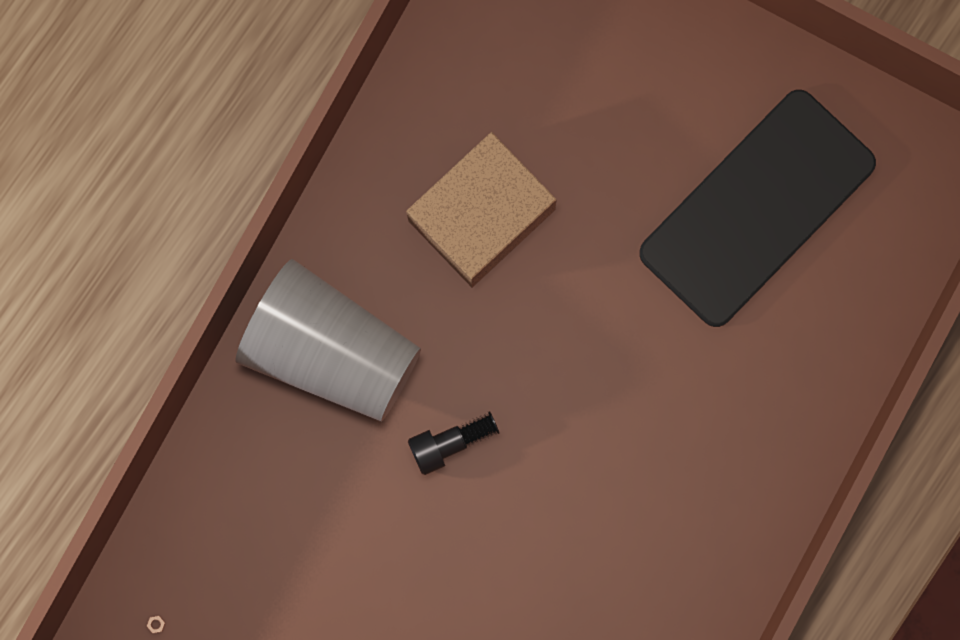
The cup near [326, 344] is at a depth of one hundred fifty-two centimetres.
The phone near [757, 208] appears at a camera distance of one hundred fifty-nine centimetres.
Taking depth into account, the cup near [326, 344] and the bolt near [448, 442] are ten centimetres apart.
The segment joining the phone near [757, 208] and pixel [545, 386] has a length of seventeen centimetres.
